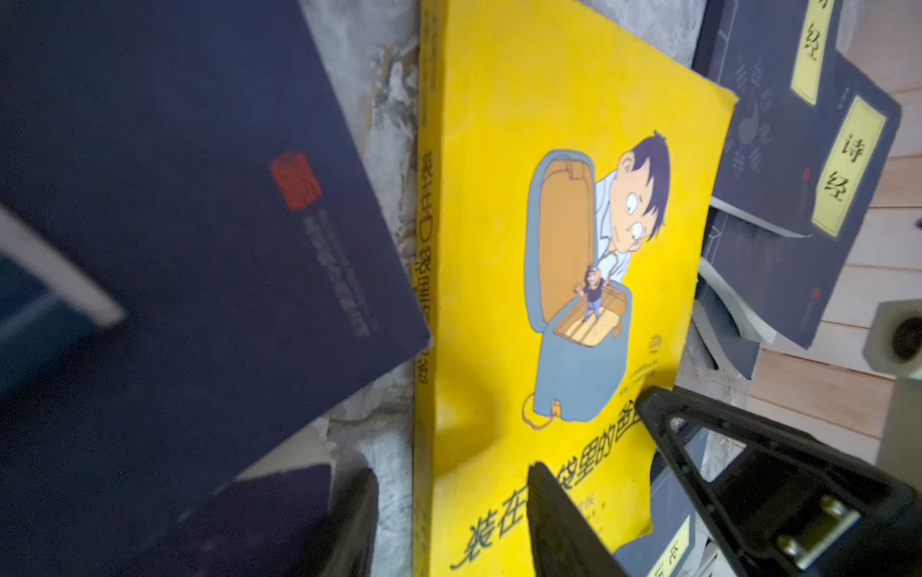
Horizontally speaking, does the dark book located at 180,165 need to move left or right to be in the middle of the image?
Right
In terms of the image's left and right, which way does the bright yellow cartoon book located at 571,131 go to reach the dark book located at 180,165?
Left
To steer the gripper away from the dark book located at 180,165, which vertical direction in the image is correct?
Down
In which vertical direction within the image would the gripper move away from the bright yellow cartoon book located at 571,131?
Down
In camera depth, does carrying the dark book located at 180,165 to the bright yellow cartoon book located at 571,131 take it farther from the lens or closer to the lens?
Farther
